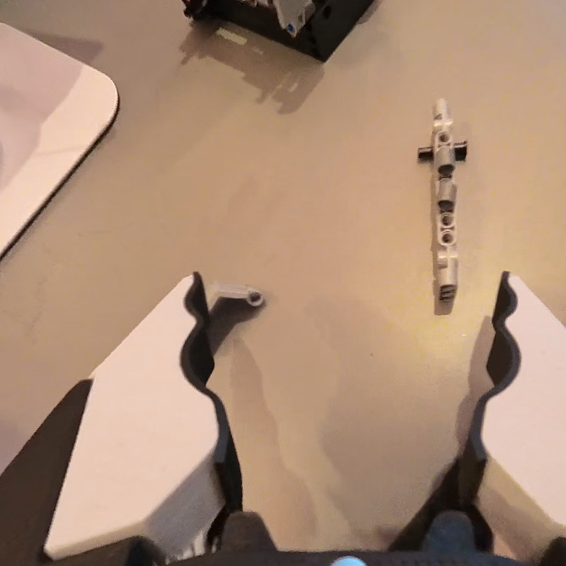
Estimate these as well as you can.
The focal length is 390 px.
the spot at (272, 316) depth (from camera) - 19.4 cm
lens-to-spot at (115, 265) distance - 23.7 cm
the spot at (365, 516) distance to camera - 15.0 cm
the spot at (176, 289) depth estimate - 12.4 cm
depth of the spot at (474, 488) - 6.4 cm
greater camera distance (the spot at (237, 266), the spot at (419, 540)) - the spot at (237, 266)
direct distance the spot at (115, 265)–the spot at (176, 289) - 12.7 cm
